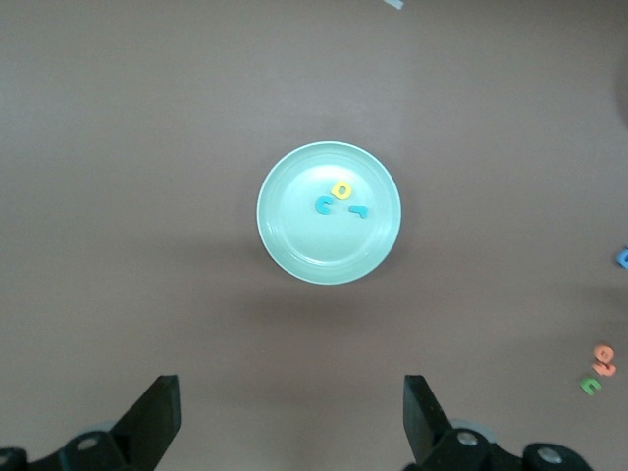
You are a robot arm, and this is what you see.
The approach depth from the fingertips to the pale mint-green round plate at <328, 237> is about 38.5 cm.
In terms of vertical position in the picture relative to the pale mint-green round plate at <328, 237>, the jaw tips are further down.
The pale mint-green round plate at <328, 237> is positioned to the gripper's right.
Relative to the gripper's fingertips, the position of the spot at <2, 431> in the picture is lower.
